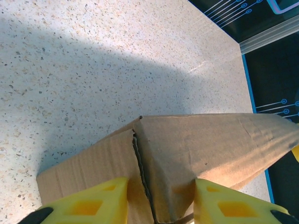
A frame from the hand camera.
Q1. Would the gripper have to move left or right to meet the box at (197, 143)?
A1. right

